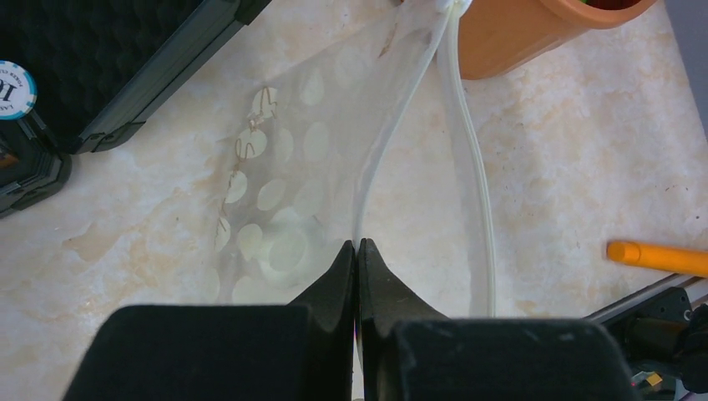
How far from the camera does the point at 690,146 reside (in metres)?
0.515

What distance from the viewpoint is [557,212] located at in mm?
439

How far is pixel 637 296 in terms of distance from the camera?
1.515ft

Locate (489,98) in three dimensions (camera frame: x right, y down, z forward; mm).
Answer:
(154, -121, 427)

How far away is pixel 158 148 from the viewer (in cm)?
32.3

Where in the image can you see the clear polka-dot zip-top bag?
(284, 193)

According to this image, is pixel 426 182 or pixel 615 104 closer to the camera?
pixel 426 182

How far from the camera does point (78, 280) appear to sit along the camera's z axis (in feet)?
0.974

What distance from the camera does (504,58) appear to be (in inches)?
13.69

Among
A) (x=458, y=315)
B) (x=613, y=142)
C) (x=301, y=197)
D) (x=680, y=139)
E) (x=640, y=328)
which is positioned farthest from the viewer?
(x=680, y=139)

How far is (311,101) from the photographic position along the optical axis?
0.322m

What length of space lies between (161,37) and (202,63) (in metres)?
0.027

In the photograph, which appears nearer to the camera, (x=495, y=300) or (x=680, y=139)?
(x=495, y=300)

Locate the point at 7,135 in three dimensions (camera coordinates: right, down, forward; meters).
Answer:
(-0.246, -0.045, 0.249)

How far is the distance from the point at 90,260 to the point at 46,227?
43 millimetres

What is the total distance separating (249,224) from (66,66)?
6.91 inches

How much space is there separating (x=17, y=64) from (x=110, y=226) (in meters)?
0.134

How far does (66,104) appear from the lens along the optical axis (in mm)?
264
